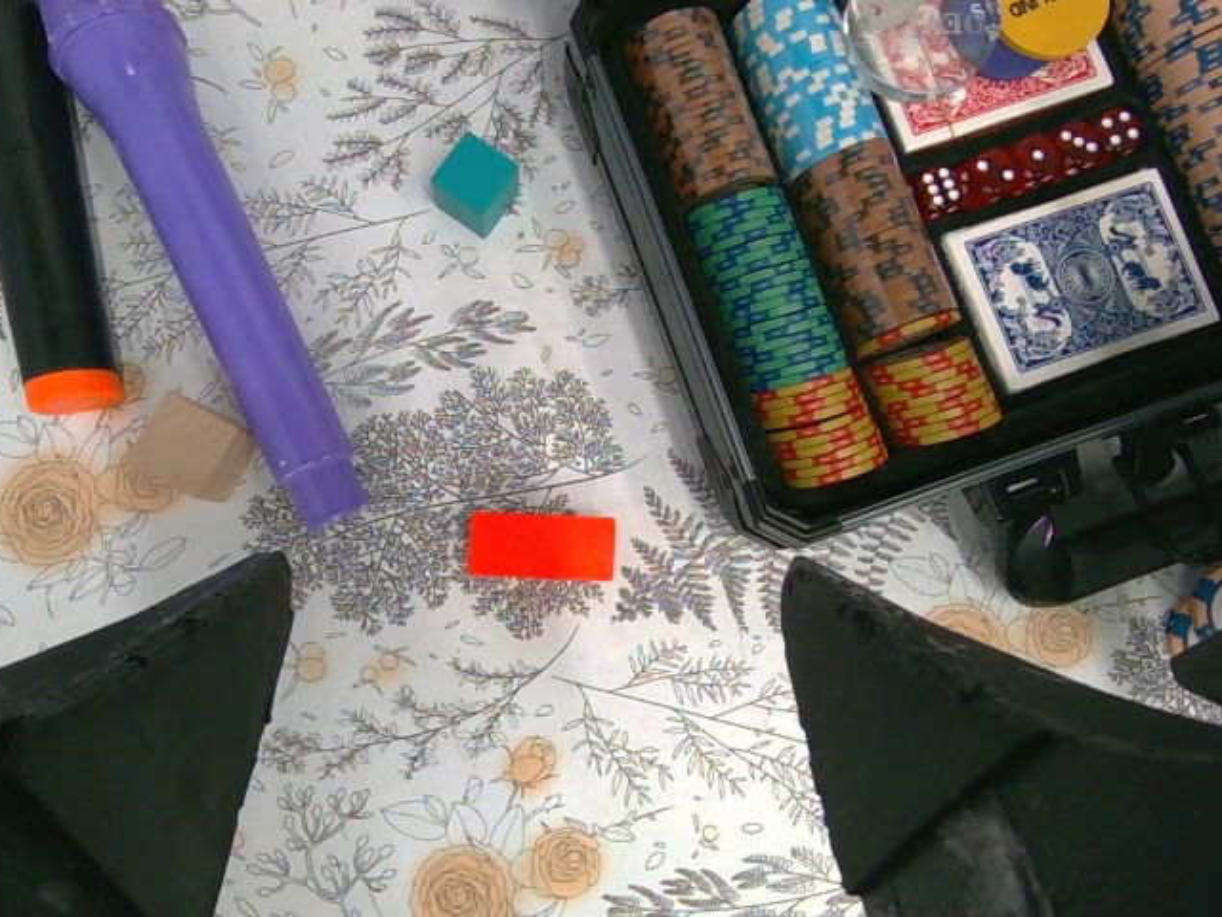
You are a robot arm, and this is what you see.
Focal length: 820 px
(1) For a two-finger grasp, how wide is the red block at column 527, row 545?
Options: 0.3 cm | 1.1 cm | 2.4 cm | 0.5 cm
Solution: 2.4 cm
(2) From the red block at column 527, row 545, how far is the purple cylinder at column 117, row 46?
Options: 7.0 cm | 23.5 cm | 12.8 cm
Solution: 23.5 cm
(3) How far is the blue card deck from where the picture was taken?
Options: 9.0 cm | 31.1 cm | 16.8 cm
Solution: 31.1 cm
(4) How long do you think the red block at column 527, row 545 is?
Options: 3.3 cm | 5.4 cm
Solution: 5.4 cm
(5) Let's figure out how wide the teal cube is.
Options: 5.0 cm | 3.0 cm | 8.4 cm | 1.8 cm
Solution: 3.0 cm
